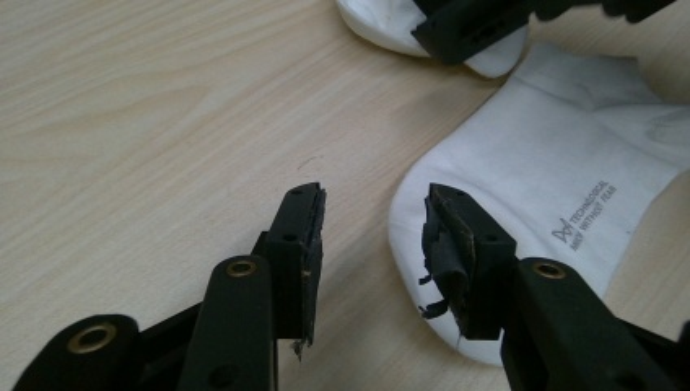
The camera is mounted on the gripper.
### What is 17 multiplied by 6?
17 multiplied by 6 is 102.

### Is the white sock located at (552, 188) or is the surface at (448, 281) the farther one from the camera?
the white sock located at (552, 188)

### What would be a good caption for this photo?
A robot gripper reaches towards a white sock on a table.

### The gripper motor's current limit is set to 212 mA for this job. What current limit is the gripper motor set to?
212 mA

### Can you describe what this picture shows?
A black two-fingered gripper is open over a pale tabletop, with a white sock with small dark printing under its right finger and another white fabric item near the top beside a second black tool.

### i need the depth for the surface at (165, 222)
I need it in cm.
12.6 centimetres

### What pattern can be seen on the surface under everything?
Light wood grain

### Guess how far the surface at (376, 250) is from the lens. I need it in cm.
12.9 centimetres

### Find how much deeper the surface at (160, 129) is than the surface at (508, 360) in this image. I need it in cm.
7.9 centimetres

